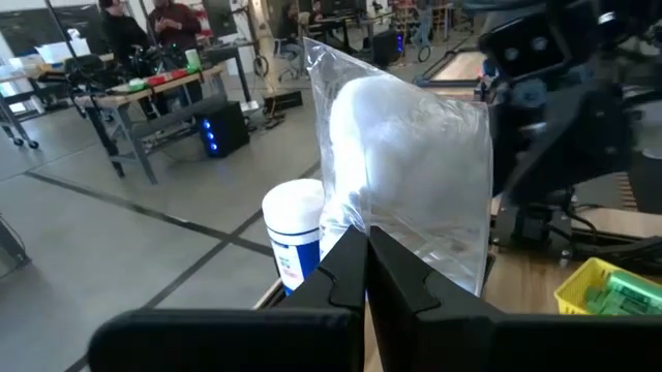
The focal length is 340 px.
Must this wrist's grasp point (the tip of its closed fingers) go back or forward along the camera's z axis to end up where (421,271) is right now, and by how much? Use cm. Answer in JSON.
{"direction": "back", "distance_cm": 3.6}

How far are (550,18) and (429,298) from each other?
23.0 centimetres

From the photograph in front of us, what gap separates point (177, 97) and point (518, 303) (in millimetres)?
4787

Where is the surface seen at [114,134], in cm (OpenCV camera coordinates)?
(-293.0, -72.5, 444.5)

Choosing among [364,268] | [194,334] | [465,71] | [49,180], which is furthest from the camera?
[49,180]

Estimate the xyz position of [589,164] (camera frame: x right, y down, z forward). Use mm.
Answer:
(159, -15, 205)

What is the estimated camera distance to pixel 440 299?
0.061 meters

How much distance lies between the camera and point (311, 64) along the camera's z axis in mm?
157

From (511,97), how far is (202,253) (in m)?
2.622

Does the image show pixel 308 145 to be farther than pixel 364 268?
Yes

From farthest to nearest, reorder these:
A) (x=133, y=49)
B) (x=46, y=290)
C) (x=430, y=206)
(x=133, y=49)
(x=46, y=290)
(x=430, y=206)

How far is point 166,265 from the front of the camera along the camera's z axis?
2488 millimetres

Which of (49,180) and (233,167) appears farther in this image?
(49,180)

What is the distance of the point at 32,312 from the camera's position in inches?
87.01

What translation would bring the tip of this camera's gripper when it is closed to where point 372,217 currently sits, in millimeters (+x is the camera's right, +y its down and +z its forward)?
(6, -8, 26)

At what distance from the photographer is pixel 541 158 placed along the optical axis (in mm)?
191

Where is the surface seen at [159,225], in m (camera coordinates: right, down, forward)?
(-1.576, 0.336, 3.029)

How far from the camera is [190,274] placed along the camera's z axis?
7.684ft

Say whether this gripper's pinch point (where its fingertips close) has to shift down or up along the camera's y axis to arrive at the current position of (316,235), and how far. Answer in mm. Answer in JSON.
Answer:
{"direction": "down", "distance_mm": 47}

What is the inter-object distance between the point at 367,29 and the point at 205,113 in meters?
3.287

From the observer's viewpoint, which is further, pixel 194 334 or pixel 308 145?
pixel 308 145

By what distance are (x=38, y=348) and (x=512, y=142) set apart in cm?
267.5

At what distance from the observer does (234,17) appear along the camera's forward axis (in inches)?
207.41

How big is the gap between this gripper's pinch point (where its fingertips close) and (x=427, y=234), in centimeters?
4.6

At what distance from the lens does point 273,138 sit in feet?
15.435

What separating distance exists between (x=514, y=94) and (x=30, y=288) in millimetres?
3327

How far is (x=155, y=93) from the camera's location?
143.42 inches
